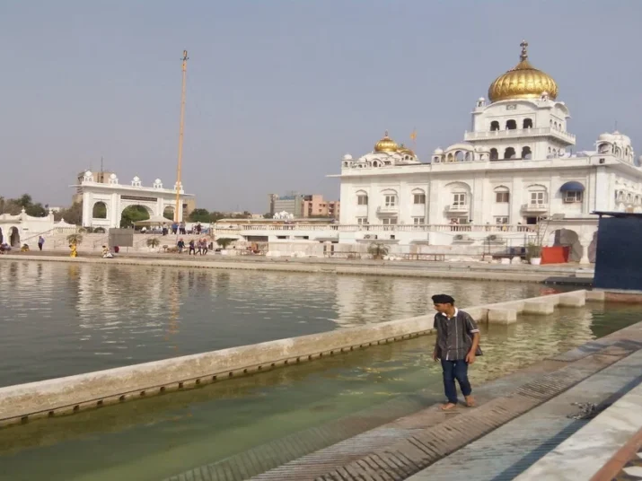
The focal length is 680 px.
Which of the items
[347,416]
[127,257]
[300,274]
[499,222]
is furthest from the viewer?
[499,222]

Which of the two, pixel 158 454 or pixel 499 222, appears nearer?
pixel 158 454

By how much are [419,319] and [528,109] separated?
4840 cm

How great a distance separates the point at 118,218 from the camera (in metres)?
76.0

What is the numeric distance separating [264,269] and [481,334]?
22.1 m

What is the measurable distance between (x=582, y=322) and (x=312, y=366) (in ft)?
33.2

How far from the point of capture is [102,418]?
799 cm

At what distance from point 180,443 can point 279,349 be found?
3.94 metres

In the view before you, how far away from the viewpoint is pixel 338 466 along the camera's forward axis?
20.1 feet

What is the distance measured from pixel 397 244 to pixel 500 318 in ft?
103

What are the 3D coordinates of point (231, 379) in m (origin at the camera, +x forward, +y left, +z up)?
(10.19, 1.36, -2.10)

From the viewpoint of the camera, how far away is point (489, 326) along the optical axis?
17.1 meters

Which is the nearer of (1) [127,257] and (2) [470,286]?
(2) [470,286]

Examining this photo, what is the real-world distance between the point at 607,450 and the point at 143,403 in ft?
18.6

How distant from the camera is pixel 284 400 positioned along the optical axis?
30.6ft

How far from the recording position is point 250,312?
60.8 ft

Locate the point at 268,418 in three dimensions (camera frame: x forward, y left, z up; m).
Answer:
(8.52, 0.66, -2.25)

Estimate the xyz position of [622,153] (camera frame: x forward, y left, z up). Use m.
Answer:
(56.78, -24.33, 7.01)

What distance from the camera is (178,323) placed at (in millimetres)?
15986

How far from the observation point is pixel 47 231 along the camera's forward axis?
59.0 metres

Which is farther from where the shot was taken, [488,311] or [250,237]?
[250,237]

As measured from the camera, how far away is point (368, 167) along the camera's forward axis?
2488 inches

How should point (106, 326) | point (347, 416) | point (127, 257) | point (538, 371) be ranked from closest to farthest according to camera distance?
1. point (347, 416)
2. point (538, 371)
3. point (106, 326)
4. point (127, 257)
